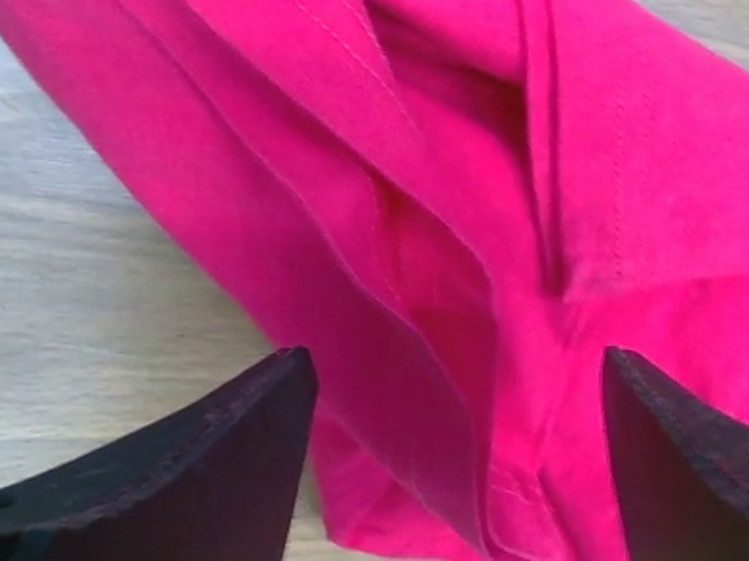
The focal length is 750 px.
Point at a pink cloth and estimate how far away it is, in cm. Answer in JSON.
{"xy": [462, 175], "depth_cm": 17.3}
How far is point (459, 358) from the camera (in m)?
0.176
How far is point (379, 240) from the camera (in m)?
0.157
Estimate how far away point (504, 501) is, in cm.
18.5
